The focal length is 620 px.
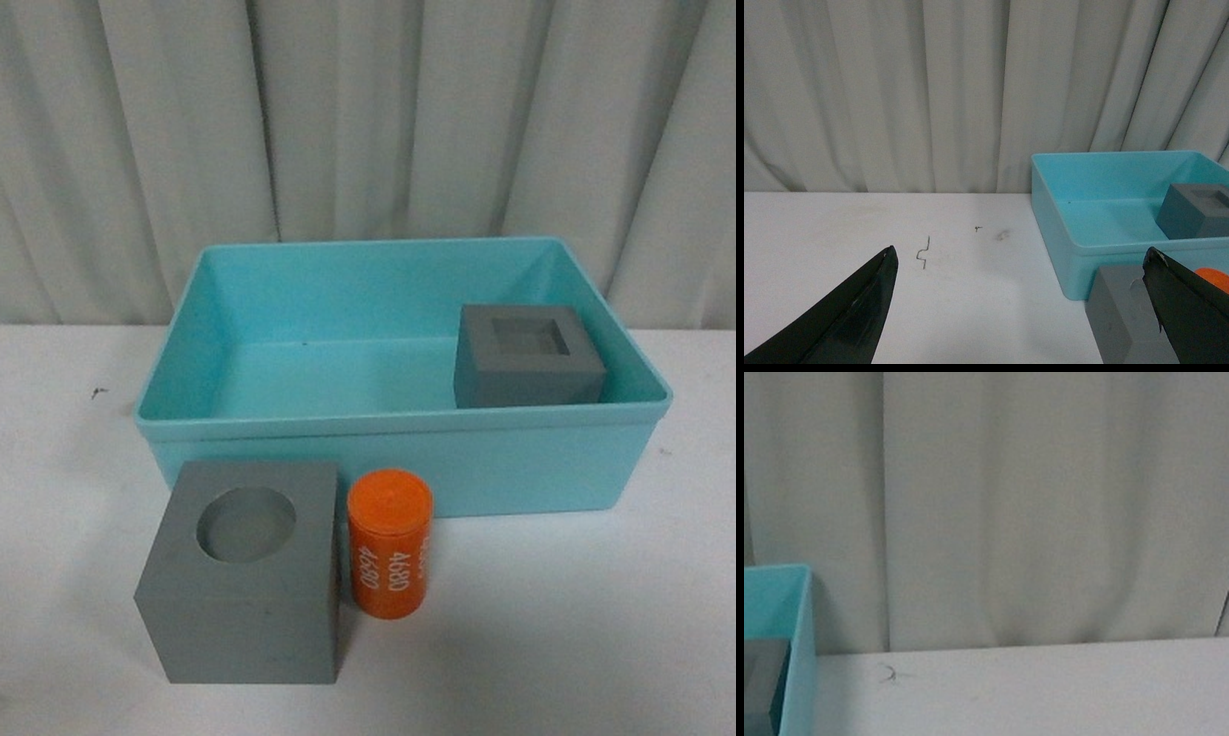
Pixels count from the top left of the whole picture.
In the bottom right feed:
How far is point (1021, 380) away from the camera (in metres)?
0.490

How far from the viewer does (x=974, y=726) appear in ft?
1.623

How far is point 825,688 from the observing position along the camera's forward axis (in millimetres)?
532

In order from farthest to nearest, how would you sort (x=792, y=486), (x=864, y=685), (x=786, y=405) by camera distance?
(x=864, y=685)
(x=792, y=486)
(x=786, y=405)

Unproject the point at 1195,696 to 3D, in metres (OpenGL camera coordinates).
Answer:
(0.180, -0.124, -0.542)

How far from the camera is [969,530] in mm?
529

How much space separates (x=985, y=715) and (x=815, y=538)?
0.679 feet

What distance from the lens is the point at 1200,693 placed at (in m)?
0.547

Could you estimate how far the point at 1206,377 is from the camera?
1.613 feet

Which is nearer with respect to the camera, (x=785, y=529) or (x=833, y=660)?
(x=785, y=529)

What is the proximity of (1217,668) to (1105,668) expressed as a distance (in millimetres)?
103

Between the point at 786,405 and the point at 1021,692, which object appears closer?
the point at 786,405

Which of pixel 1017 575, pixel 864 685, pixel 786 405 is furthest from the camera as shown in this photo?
pixel 1017 575

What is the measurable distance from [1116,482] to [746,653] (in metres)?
0.333

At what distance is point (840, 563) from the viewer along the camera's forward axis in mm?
537

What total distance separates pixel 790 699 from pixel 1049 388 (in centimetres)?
30.5

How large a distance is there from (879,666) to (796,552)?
132mm

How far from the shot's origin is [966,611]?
1.883 feet

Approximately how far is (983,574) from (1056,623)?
99mm

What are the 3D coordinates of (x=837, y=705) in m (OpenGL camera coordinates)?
(-0.127, -0.130, -0.510)

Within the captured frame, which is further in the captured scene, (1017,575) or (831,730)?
(1017,575)

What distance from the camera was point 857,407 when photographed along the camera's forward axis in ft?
1.574

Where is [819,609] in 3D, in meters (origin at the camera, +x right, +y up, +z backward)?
(-0.154, -0.051, -0.555)
